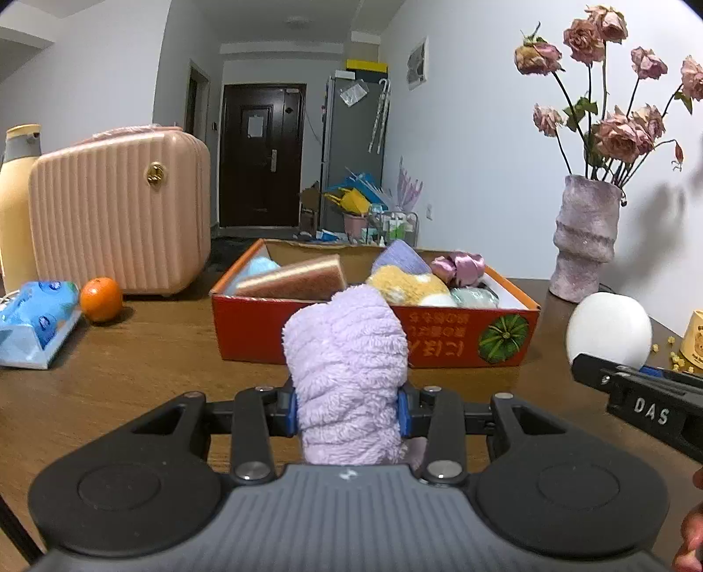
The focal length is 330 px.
Find a brown wooden table. Give the pixel, then the depth in centimeters.
<132, 361>, 27.6 cm
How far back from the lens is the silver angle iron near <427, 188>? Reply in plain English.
I can't answer that: there isn't a silver angle iron in the photo.
